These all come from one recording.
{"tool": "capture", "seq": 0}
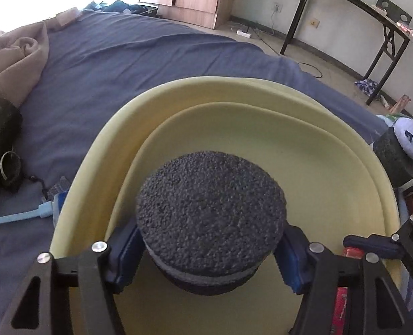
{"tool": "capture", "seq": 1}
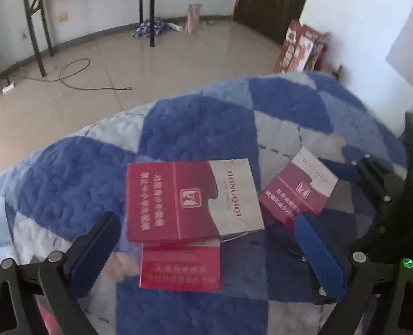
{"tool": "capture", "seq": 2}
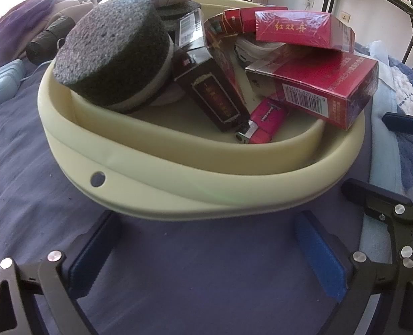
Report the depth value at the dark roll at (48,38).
roughly 8.3 in
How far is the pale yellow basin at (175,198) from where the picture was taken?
roughly 3.0 in
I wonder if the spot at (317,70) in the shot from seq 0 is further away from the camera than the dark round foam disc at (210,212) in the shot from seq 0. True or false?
true
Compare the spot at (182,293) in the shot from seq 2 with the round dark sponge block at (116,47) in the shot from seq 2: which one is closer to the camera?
the round dark sponge block at (116,47) in the shot from seq 2
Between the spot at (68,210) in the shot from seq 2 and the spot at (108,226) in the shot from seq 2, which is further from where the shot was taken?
the spot at (68,210) in the shot from seq 2
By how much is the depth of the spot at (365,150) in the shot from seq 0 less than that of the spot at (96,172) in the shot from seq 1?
1.4 in
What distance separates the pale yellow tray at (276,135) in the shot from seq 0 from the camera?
roughly 6.9 in
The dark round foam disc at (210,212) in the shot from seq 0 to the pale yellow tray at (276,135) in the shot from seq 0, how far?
roughly 5.0 in
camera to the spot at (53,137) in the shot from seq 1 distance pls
roughly 33.7 in
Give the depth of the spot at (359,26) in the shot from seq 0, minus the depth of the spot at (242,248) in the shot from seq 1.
39.6 in
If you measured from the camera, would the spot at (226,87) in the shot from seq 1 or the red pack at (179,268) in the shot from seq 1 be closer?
the red pack at (179,268) in the shot from seq 1
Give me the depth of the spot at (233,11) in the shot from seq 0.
roughly 65.7 in
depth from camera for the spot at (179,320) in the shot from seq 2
roughly 3.7 in
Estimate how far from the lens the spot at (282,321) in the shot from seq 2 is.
roughly 3.7 in
